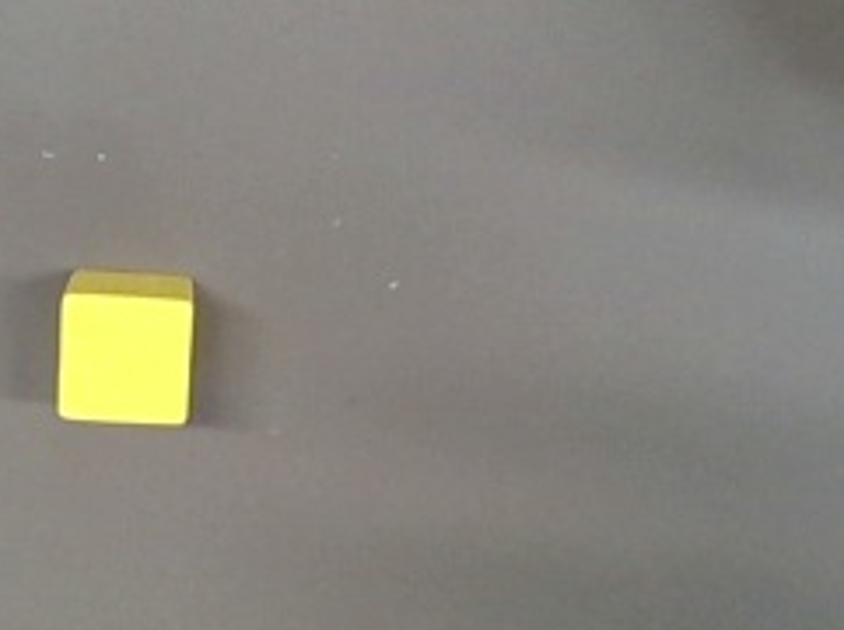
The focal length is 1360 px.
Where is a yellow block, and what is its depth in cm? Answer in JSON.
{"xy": [127, 323], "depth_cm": 51.4}
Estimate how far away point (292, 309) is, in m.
0.565
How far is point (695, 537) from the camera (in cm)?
58.4
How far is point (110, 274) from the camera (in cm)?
55.9
